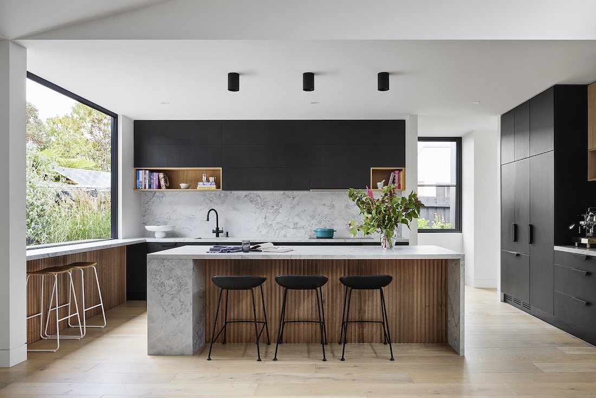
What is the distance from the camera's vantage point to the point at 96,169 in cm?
577

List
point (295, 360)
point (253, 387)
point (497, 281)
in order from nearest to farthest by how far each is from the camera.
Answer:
1. point (253, 387)
2. point (295, 360)
3. point (497, 281)

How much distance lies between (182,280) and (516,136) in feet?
14.3

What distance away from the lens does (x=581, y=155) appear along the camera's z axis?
4.76 m

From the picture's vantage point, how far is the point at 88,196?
17.9 ft

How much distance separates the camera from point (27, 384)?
322cm

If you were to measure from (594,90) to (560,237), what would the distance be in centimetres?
153

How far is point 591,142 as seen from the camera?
15.2ft

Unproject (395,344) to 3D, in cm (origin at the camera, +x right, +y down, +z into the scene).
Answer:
(89, 133, 416)

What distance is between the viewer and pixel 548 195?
4.88m

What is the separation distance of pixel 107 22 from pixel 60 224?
2337mm

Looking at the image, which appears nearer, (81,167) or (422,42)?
(422,42)

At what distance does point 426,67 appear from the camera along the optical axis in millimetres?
4195

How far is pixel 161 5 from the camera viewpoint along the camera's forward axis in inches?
143

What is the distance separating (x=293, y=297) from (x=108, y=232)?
10.4 ft

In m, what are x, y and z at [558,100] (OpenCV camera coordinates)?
(2.73, -1.03, 4.78)

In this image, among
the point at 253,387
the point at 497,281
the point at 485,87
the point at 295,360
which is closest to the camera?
the point at 253,387

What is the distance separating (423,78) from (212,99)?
242cm

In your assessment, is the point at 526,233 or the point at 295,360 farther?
the point at 526,233

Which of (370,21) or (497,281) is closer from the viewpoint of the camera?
(370,21)

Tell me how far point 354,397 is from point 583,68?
3.61 meters

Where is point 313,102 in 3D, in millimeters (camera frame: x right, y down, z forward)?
(193, -1167, 5508)

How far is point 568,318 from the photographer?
4.50m
